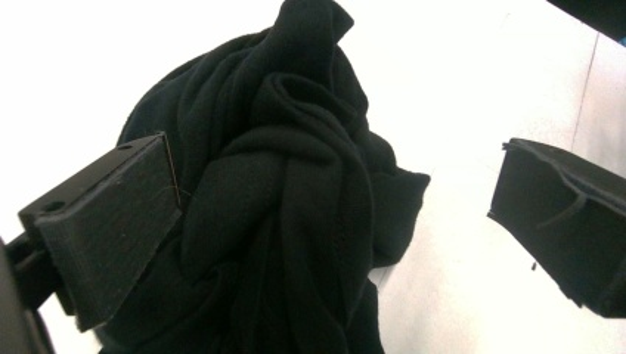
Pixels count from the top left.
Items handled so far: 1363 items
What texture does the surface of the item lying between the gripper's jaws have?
Soft, with folds and wrinkles
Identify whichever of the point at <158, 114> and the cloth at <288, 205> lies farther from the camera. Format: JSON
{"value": "point at <158, 114>"}
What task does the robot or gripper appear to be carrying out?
Picking up or handling fabric
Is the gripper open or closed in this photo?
The gripper is open.
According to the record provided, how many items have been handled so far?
A total of 1363 items have been handled so far.
